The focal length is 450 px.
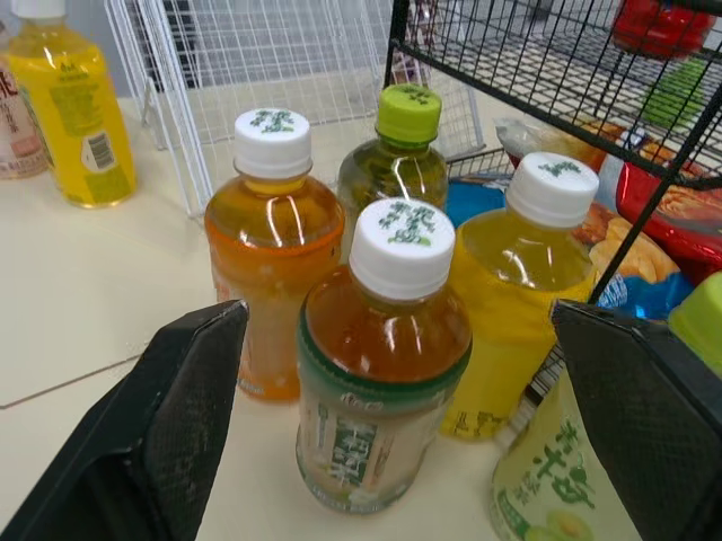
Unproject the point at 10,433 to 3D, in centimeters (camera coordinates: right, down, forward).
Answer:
(-19.6, 8.8, 24.0)

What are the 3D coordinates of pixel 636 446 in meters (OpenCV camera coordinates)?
(0.044, 0.028, 0.071)

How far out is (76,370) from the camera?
10.64 inches

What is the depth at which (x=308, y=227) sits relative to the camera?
7.45 inches

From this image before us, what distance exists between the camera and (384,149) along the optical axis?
8.79 inches

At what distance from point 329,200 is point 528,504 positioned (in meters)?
0.162

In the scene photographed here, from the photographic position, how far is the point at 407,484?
0.700 ft

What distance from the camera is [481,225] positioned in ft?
0.631

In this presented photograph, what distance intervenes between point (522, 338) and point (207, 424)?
149 millimetres

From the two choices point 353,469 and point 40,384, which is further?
point 40,384

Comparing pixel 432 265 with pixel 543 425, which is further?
pixel 543 425

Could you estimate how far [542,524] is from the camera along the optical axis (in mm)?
190

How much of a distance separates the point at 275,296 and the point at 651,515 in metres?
0.160

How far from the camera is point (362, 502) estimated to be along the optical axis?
20.6cm

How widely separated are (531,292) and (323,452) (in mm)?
110

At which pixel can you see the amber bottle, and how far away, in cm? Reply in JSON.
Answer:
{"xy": [382, 384], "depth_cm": 14.9}

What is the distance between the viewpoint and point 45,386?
26.1cm

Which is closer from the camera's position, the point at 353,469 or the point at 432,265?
the point at 432,265
